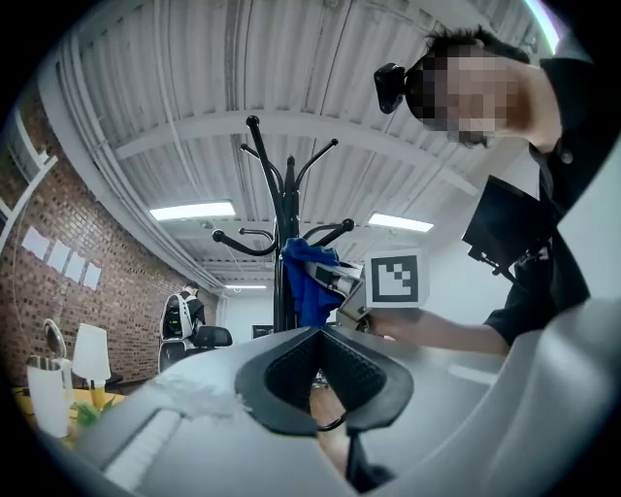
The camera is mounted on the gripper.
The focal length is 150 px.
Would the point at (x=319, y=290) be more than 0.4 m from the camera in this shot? No.
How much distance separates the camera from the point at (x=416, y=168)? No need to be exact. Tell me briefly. 1.7 m, roughly.
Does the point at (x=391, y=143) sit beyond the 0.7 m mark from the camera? Yes.
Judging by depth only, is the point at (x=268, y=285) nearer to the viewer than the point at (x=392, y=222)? No.
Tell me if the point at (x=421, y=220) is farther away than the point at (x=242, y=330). No.
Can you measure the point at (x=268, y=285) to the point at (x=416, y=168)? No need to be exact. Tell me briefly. About 4.8 m apart.
